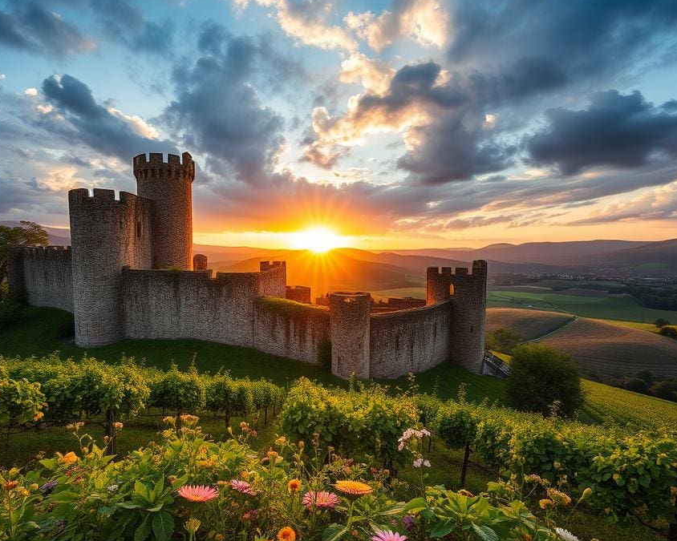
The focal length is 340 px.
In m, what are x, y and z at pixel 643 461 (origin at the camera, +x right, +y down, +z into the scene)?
(5.91, 3.71, 6.97)

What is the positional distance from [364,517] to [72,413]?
10.0m

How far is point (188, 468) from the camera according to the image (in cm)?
256

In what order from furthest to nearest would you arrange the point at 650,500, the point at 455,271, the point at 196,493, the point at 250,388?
the point at 455,271
the point at 250,388
the point at 650,500
the point at 196,493

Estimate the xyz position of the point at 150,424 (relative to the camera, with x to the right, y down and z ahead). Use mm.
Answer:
(-7678, 6266, 13472)

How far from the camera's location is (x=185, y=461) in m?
2.69

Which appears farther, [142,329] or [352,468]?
[142,329]

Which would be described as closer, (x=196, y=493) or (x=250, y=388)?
(x=196, y=493)

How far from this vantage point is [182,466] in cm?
265

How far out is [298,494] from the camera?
2.45m

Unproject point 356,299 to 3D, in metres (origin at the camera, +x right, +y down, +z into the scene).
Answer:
(1.06, 1.78, 20.81)

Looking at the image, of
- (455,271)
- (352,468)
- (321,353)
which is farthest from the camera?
(455,271)

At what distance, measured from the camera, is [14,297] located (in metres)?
32.6

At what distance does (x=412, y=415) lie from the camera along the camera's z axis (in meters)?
6.02

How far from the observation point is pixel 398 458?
7188 mm

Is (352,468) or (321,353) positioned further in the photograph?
(321,353)

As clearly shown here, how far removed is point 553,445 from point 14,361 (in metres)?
15.4

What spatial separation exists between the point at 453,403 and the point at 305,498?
441 inches

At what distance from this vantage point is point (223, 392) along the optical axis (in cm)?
1321

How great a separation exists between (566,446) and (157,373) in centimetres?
1339

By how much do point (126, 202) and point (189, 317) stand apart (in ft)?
33.1

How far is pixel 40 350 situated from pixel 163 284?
10.8 metres

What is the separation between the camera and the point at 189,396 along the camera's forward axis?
39.5ft
